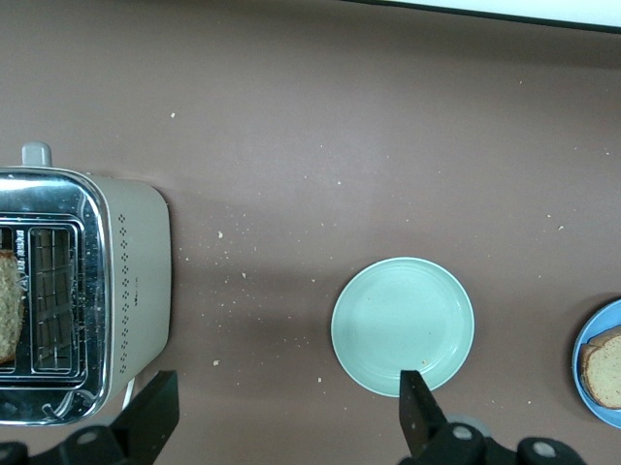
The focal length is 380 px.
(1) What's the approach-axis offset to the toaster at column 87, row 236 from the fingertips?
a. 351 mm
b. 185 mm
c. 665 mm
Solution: b
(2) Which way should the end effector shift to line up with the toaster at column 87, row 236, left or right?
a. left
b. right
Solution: a
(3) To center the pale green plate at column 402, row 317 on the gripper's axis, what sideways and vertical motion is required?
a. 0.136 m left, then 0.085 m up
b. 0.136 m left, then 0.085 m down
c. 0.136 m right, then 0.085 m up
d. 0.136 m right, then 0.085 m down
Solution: d
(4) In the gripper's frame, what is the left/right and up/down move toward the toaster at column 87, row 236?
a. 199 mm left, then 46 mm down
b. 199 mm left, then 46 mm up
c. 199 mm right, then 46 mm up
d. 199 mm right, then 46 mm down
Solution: b
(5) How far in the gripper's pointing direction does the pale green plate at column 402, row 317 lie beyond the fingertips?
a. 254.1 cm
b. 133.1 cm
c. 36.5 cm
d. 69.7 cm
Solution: c
